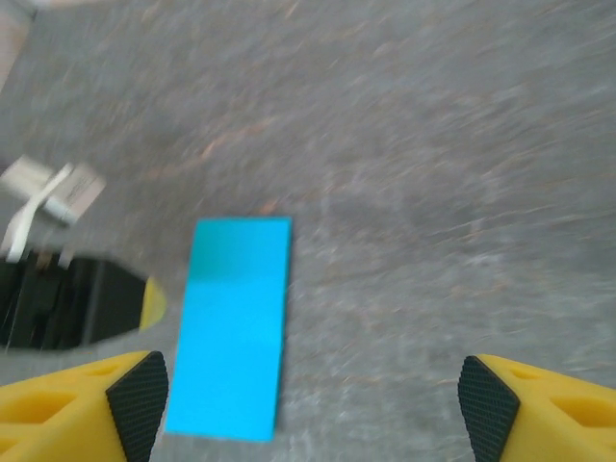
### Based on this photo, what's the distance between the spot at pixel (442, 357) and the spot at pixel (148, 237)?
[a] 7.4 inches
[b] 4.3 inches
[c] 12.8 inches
c

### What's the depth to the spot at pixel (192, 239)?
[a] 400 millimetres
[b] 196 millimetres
a

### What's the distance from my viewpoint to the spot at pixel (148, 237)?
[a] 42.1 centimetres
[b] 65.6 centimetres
a

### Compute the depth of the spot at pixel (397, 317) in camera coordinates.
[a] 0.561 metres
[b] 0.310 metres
b

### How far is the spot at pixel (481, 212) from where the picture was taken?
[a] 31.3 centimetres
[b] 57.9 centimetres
a

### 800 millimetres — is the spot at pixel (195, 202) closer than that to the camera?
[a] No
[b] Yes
b

